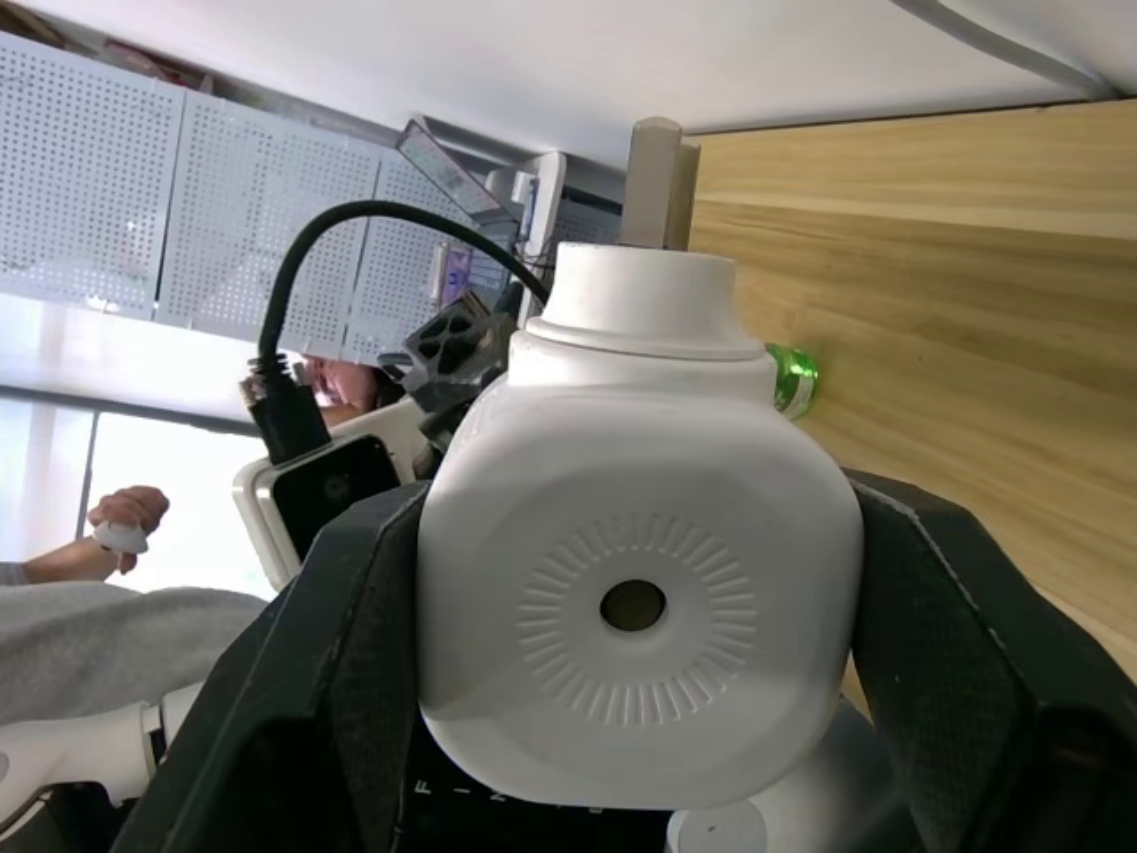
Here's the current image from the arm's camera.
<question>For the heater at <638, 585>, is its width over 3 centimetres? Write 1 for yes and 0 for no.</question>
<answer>1</answer>
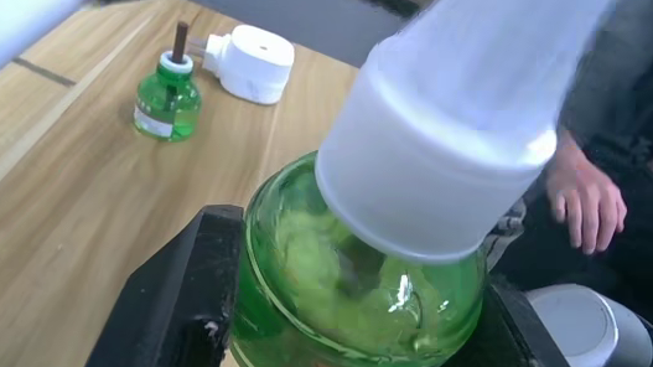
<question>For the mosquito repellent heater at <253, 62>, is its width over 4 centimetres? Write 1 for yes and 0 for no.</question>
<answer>1</answer>
